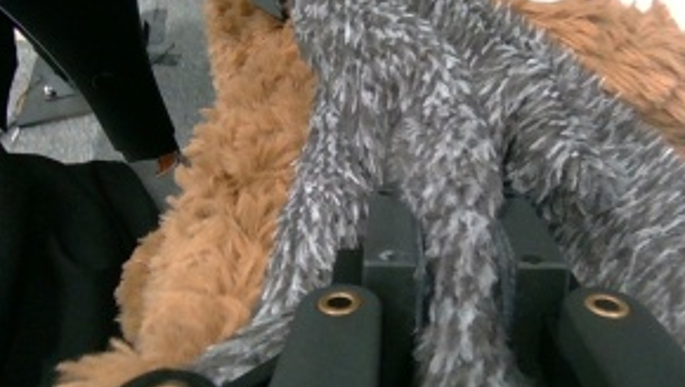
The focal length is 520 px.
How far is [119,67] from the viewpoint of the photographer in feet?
1.506

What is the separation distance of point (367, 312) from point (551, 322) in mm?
27

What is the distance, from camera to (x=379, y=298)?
7.6cm

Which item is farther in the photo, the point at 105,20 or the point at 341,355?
the point at 105,20

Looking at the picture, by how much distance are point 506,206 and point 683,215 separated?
50mm

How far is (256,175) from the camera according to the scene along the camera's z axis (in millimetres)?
165

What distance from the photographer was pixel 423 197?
0.091m

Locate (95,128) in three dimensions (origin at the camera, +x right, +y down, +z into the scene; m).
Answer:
(-0.581, -0.155, 1.273)

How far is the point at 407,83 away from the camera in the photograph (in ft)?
0.380

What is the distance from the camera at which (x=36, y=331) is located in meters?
0.272

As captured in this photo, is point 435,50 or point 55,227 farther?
point 55,227

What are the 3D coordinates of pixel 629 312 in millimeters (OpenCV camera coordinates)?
(38, 16, 65)

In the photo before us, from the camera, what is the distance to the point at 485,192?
0.089m

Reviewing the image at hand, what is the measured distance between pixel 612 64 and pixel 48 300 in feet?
0.944

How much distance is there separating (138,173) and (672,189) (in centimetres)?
39.3

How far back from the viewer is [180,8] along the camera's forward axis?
1463mm

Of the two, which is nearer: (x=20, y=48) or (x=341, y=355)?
(x=341, y=355)
